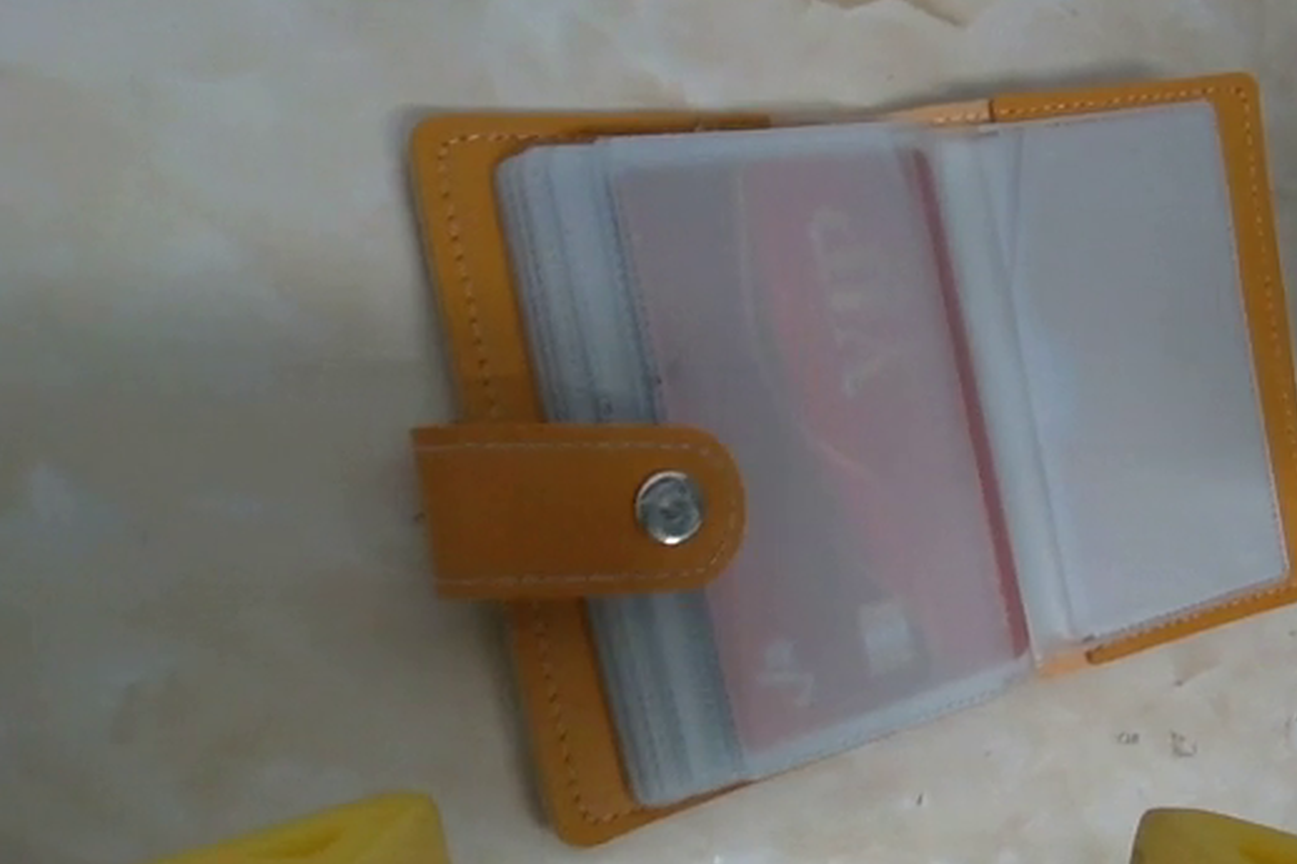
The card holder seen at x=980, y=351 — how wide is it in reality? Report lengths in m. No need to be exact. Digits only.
0.09
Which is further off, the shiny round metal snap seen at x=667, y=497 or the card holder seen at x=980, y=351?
card holder
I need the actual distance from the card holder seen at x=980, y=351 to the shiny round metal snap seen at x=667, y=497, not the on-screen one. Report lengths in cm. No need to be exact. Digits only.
6
